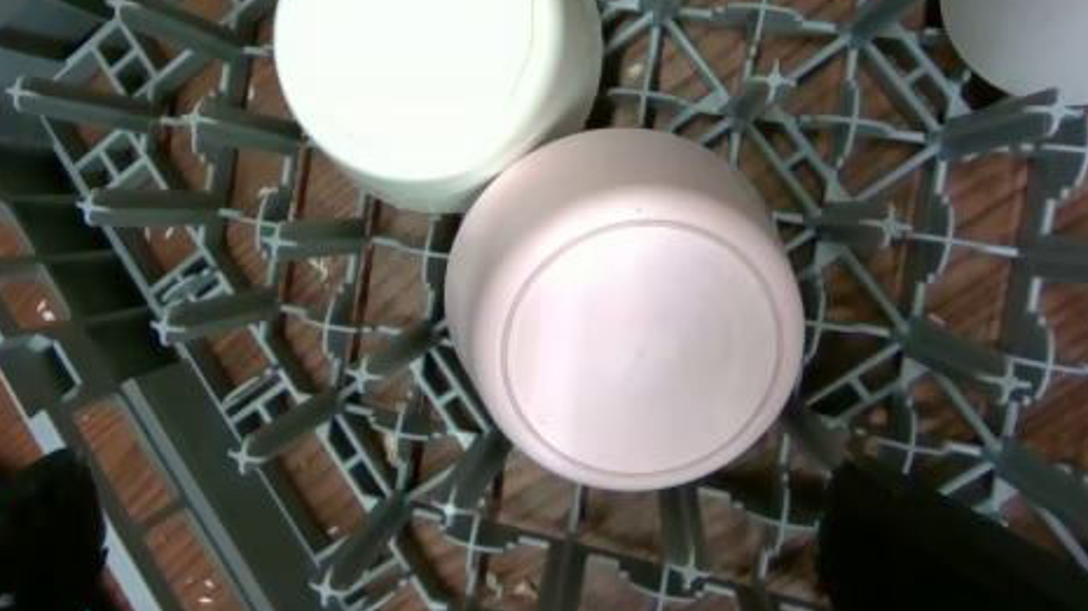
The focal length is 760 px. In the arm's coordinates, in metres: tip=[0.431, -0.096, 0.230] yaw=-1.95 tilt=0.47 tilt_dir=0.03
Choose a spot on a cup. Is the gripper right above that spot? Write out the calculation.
Cup: pixel (623, 307)
Spot straight below the gripper: (549, 335)
Gap right in the picture ~ 0.021 m
Gap up in the picture ~ 0.009 m
Picture right, in the arm's axes = (cos(yaw), sin(yaw)) = (cos(-1.95), sin(-1.95)) = (-0.370, -0.929)
Picture up, in the arm's axes = (-sin(yaw), cos(yaw)) = (0.929, -0.370)
Move = gap right * picture right + gap up * picture up = 0.021 * (-0.370, -0.929) + 0.009 * (0.929, -0.370) = (0.001, -0.023) m
Goal = tip + move = (0.431, -0.096) + (0.001, -0.023) = (0.432, -0.119) m
Distance to move = sqrt(0.001**2 + (-0.023)**2) = 0.023 m
Lined up (within 0.02 m)? 0.023 >= 0.02, so no
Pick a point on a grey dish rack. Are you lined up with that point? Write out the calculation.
Grey dish rack: pixel (69, 104)
Spot straight below the gripper: (549, 335)
Gap right in the picture ~ -0.190 m
Gap up in the picture ~ 0.078 m
Picture right, in the arm's axes = (cos(yaw), sin(yaw)) = (cos(-1.95), sin(-1.95)) = (-0.370, -0.929)
Picture up, in the arm's axes = (-sin(yaw), cos(yaw)) = (0.929, -0.370)
Move = gap right * picture right + gap up * picture up = -0.190 * (-0.370, -0.929) + 0.078 * (0.929, -0.370) = (0.143, 0.148) m
Goal = tip + move = (0.431, -0.096) + (0.143, 0.148) = (0.574, 0.052) m
Distance to move = sqrt(0.143**2 + 0.148**2) = 0.206 m
Lined up (within 0.02 m)? 0.206 >= 0.02, so no
